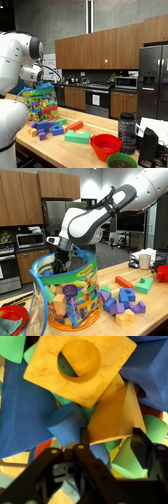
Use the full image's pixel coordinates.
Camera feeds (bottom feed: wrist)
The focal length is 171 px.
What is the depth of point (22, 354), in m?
0.172
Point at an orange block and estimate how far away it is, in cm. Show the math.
Pixel: (111, 415)
Edge pixels: (90, 419), (139, 406)
Span in pixels = √((139 - 90)² + (419 - 406)²) = 51 px
Actual span ≈ 5.3 cm
Distance from the camera = focal length × actual span / span in pixels = 171 × 5.3 / 51 = 17.8 cm
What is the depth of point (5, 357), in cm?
16.6
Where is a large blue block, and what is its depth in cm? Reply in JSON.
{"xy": [21, 412], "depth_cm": 17.2}
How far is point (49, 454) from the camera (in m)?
0.112
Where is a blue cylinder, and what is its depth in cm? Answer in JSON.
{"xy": [70, 422], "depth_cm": 16.8}
